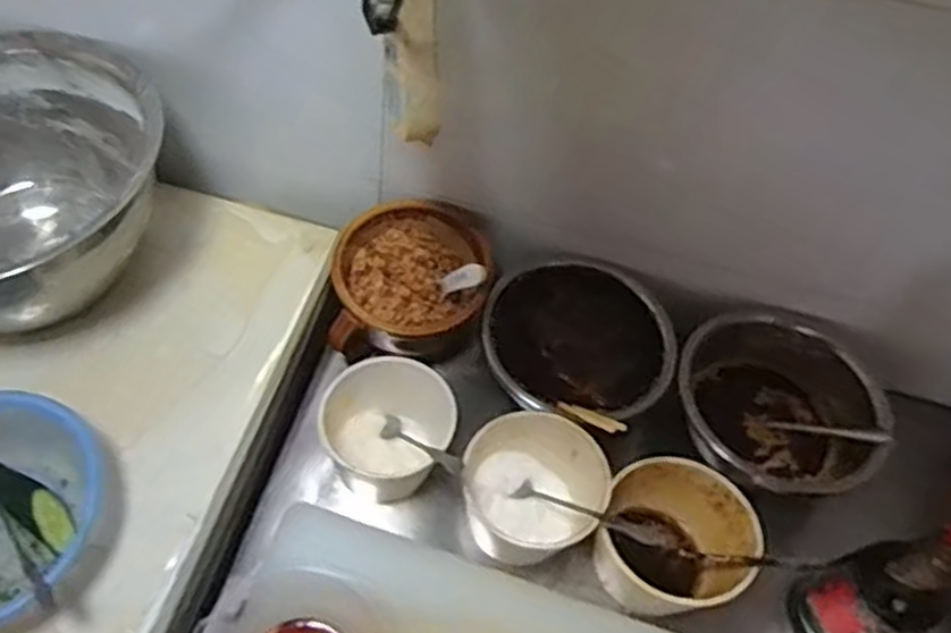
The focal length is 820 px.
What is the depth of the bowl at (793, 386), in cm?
74.7
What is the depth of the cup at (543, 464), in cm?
71.7
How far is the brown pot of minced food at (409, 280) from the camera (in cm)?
81.5
